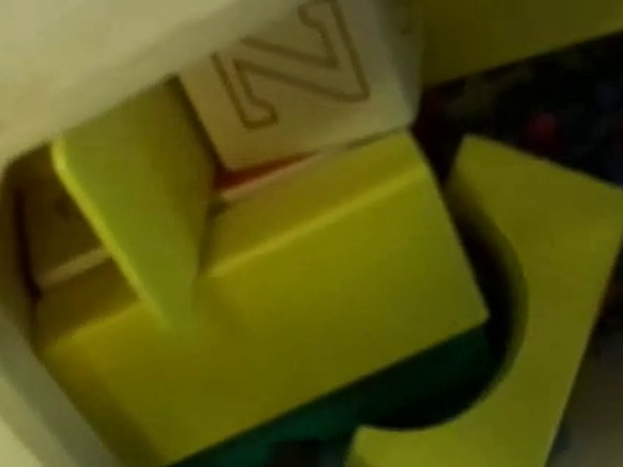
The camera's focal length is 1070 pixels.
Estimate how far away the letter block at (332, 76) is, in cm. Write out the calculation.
Actual size ≈ 3.0 cm
Edge pixels: (214, 141), (402, 39)
Apparent size = √((402 - 214)² + (141 - 39)²) = 214 px
Depth = focal length × actual size / apparent size = 1070 × 3.0 / 214 = 15.0 cm
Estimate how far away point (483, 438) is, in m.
0.168
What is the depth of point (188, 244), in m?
0.145
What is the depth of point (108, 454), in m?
0.158
